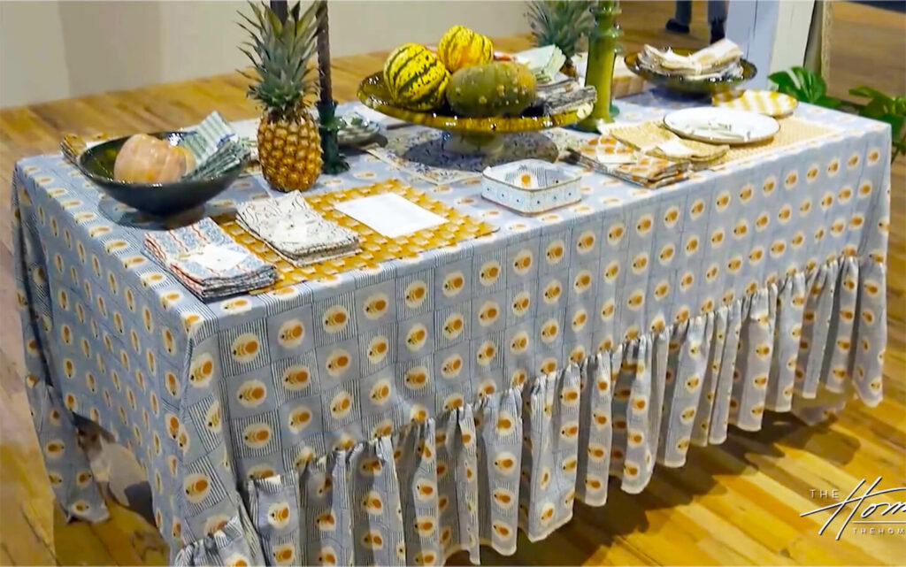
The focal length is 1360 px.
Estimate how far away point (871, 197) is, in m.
2.985
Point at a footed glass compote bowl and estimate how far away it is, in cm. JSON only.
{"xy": [464, 126], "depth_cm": 258.6}
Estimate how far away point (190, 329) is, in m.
2.060
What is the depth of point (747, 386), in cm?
294.5
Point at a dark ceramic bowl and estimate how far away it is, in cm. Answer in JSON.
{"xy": [152, 192], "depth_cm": 228.9}
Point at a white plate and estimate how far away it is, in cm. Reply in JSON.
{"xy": [721, 125], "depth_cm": 290.0}
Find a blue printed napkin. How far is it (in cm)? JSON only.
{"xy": [210, 260], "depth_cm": 218.9}
